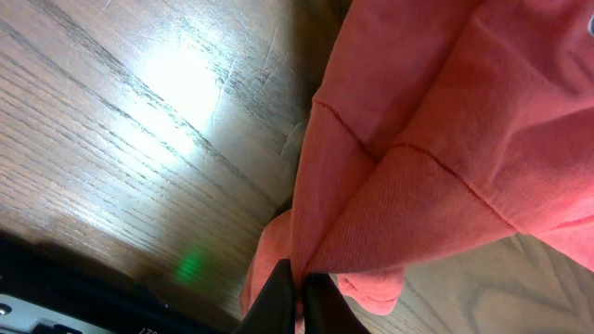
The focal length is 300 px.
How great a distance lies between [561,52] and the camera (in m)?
0.119

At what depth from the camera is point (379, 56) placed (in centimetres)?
12.0

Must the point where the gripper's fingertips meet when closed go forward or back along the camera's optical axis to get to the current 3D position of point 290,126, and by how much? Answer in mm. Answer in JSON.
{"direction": "forward", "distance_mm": 46}

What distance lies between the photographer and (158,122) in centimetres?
13.7

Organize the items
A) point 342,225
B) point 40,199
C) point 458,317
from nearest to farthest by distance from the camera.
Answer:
point 342,225 → point 40,199 → point 458,317

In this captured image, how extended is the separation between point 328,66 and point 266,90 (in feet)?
0.093

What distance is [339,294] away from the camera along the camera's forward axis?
70 millimetres

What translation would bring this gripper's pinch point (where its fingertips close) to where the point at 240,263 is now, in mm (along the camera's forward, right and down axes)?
(98, -37, 28)

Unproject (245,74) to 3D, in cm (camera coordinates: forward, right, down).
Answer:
(12.7, -2.3, -3.9)

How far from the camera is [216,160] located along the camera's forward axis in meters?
0.150

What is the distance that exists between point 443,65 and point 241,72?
0.273 ft

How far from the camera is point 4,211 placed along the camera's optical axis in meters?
0.162

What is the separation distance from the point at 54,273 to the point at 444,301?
266 millimetres

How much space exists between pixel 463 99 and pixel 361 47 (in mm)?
47

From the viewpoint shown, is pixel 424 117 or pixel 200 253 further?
pixel 200 253

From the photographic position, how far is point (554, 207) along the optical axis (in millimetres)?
141

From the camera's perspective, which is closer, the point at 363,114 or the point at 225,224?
the point at 363,114

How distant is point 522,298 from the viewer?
0.750ft

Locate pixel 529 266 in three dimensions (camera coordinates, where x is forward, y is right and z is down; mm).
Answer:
(208, 160, 69)

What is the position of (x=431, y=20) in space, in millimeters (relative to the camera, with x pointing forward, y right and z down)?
(116, 51, -57)

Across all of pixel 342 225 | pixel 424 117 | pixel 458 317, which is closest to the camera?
pixel 342 225

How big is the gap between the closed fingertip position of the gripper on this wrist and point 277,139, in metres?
0.069

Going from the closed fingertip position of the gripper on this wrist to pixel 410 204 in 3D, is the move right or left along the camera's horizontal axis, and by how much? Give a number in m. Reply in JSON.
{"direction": "right", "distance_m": 0.046}

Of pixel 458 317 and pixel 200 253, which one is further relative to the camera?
pixel 458 317

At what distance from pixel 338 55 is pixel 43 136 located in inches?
5.48

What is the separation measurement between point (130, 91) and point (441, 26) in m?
0.131

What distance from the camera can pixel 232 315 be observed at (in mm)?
225
